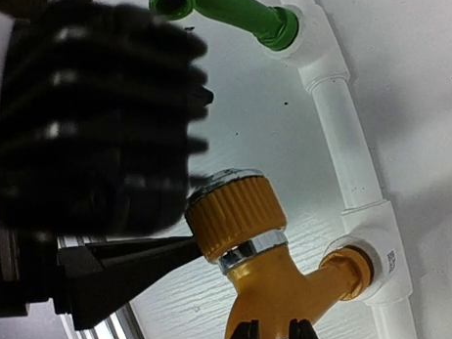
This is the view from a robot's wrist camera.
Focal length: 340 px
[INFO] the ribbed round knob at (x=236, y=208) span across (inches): 1.3
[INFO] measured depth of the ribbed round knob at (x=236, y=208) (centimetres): 11.9
